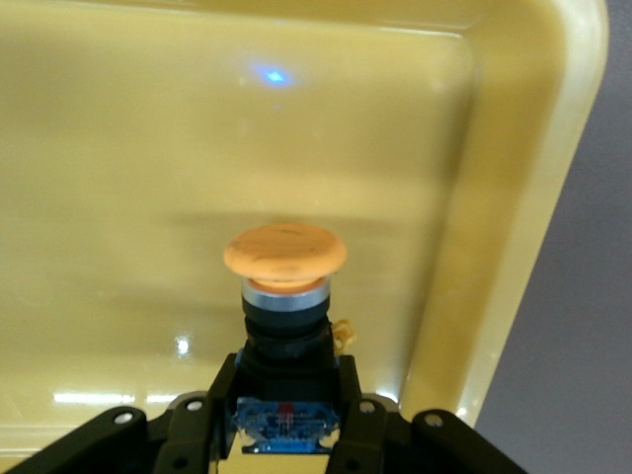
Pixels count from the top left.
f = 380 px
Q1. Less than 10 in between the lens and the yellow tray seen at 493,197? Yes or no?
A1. yes

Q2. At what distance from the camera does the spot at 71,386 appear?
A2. approximately 7.4 in

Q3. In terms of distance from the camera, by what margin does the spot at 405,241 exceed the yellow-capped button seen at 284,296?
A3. approximately 1.7 in

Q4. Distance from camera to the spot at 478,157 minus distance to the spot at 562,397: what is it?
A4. approximately -2.7 in

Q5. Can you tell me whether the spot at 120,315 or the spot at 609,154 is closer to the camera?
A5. the spot at 609,154

